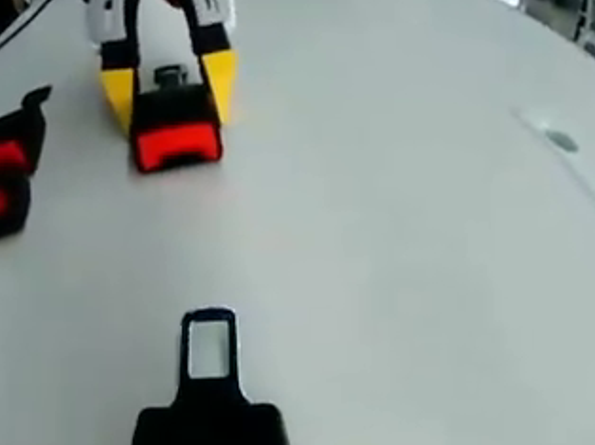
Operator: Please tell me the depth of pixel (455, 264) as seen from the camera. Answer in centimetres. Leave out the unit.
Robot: 19.4
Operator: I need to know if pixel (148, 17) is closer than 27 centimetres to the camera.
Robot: No
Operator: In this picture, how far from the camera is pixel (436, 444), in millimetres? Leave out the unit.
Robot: 130
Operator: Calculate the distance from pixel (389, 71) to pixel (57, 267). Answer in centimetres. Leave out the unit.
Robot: 32.5
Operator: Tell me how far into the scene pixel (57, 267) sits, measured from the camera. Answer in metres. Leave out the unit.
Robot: 0.171
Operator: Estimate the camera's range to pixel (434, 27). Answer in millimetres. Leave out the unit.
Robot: 514
